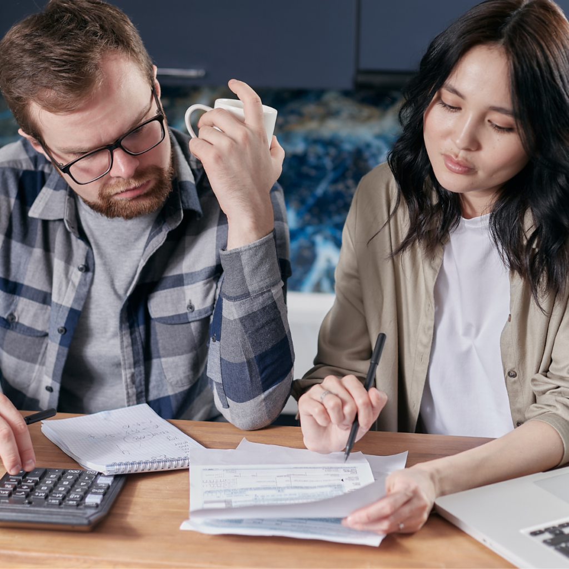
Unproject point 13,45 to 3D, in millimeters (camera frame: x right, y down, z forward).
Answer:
(-523, -461, 1018)

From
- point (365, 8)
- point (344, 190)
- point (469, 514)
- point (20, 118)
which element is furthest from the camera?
point (344, 190)

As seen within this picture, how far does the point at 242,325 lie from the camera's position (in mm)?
939

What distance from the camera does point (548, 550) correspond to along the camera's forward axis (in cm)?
59

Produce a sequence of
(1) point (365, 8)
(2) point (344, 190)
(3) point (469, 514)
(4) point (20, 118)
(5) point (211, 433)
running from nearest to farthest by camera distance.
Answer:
(3) point (469, 514) < (5) point (211, 433) < (4) point (20, 118) < (1) point (365, 8) < (2) point (344, 190)

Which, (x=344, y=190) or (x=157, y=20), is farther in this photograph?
(x=344, y=190)

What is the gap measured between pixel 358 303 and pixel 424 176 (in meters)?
0.30

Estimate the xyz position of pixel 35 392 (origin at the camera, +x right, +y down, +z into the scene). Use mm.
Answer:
(-575, 248, 1215)

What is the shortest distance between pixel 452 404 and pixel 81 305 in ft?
2.71

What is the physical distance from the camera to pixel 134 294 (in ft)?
3.81

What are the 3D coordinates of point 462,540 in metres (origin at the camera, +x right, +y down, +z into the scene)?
(0.21, 0.31, 0.63)

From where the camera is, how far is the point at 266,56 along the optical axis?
1960 millimetres

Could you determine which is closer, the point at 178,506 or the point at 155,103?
the point at 178,506

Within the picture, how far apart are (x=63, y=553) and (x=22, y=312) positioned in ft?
2.40

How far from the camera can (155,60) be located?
6.42 ft

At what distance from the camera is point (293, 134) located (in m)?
2.49

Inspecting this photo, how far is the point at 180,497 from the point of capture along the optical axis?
2.31 feet

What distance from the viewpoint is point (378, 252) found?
1.11m

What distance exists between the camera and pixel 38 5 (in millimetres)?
1957

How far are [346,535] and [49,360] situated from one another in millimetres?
817

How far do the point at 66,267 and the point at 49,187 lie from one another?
7.5 inches

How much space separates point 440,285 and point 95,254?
762 mm

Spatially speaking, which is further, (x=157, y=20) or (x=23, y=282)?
(x=157, y=20)
